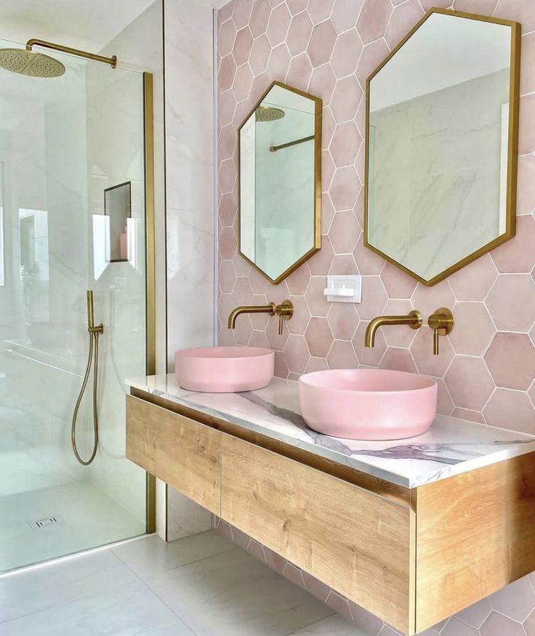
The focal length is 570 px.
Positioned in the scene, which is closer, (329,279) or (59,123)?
(329,279)

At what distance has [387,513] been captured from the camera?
1190 mm

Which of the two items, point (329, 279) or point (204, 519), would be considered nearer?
point (329, 279)

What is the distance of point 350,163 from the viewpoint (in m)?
1.98

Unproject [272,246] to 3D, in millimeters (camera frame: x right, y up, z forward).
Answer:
(23, 295, 2350)

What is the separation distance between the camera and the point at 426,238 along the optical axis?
1.72 meters

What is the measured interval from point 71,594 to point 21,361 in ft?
3.14

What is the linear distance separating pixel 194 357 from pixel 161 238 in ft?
2.72

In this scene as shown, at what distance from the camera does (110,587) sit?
225cm

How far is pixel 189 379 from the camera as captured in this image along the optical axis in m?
2.04

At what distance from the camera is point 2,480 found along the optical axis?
7.89 feet

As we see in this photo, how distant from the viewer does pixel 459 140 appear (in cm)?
162

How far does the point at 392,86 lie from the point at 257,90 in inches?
31.9

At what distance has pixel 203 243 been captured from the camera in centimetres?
271

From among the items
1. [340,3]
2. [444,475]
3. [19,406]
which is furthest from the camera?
[19,406]

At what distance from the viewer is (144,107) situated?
2.62 meters

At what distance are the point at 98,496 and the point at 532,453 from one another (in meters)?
1.95

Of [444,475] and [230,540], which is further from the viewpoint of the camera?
[230,540]

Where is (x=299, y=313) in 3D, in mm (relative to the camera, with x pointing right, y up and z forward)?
(125, 17, 2234)

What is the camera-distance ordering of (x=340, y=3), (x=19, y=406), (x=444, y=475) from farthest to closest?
(x=19, y=406), (x=340, y=3), (x=444, y=475)

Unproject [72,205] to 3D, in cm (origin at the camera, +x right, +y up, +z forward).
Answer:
(-86, 50, 251)

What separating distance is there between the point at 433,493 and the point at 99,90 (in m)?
2.22

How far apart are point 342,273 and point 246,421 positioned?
2.30ft
